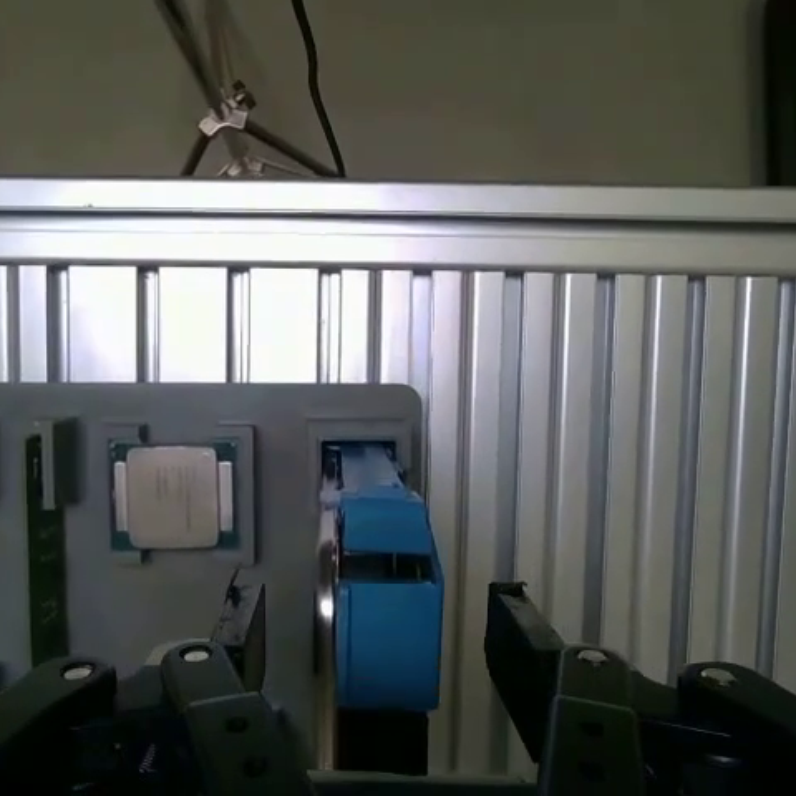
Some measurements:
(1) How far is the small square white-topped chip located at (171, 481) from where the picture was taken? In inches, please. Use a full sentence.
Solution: The small square white-topped chip located at (171, 481) sits 10.5 inches from the camera.
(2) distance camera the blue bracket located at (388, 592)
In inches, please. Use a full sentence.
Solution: The blue bracket located at (388, 592) sits 5.1 inches from the camera.
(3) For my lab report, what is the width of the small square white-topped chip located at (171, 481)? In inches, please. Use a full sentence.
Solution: Width-wise, the small square white-topped chip located at (171, 481) comes in at 1.5 inches.
